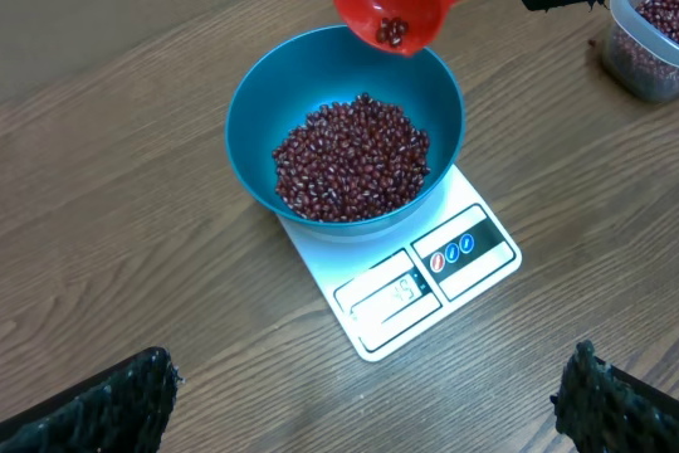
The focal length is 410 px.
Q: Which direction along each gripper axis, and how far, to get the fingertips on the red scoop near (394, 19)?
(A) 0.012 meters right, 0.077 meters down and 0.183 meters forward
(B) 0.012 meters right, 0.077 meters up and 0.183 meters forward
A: B
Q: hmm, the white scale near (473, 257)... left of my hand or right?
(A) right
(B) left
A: A
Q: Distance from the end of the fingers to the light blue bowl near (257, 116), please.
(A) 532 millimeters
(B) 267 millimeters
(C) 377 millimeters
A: B
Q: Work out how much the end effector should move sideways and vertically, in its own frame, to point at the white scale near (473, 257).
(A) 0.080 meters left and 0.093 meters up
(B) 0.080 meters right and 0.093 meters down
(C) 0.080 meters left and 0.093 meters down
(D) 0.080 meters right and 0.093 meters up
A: B
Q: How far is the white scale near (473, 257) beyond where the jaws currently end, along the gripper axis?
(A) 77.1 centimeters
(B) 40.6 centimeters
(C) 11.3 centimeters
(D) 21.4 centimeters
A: D
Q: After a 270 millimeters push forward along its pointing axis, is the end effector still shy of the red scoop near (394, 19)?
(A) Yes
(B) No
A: B
